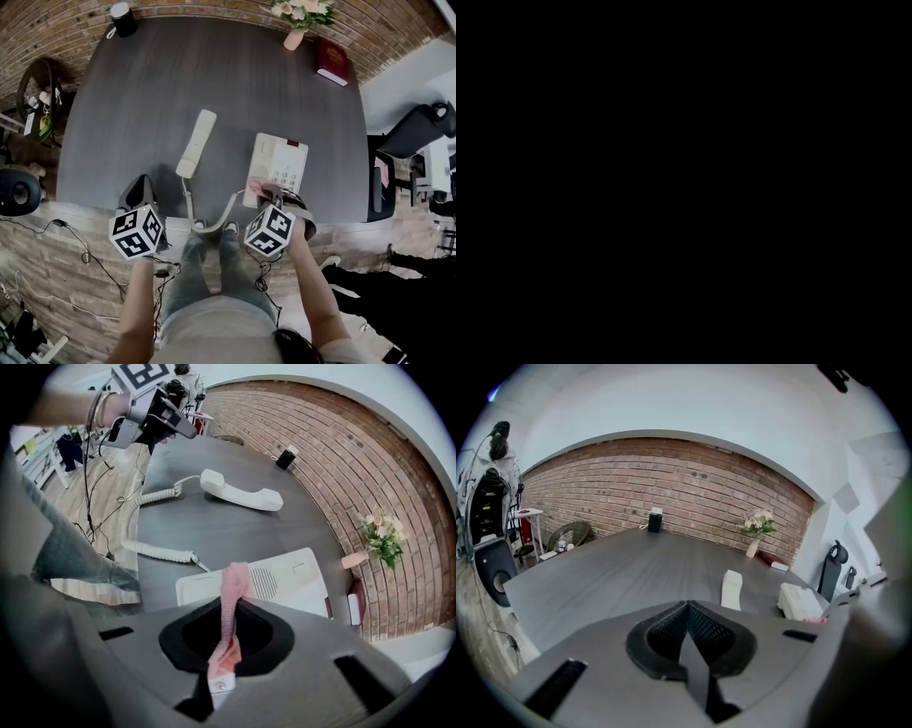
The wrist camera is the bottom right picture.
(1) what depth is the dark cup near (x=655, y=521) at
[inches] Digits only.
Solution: 25.3
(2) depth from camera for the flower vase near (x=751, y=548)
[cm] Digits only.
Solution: 66.9
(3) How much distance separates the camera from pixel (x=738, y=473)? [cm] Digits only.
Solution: 62.7
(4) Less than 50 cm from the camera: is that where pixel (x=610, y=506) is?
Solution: no
